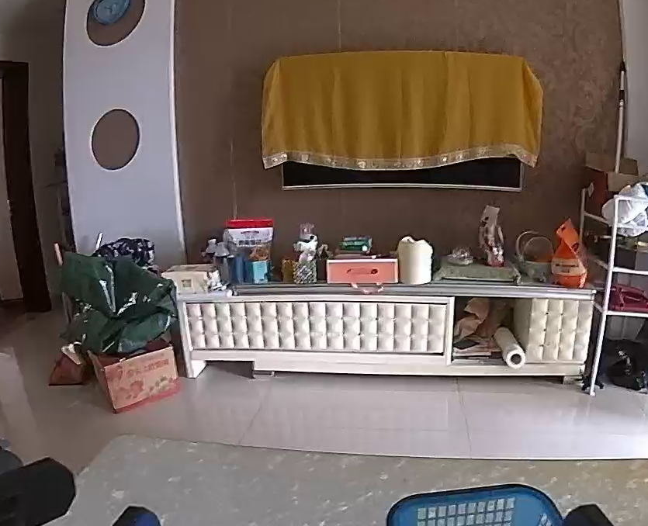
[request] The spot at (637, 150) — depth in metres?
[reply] 1.70 metres
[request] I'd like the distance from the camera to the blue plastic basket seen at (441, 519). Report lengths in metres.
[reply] 0.43 metres
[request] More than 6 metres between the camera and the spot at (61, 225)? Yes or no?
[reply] no
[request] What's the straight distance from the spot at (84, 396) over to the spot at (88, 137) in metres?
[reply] 1.26 metres
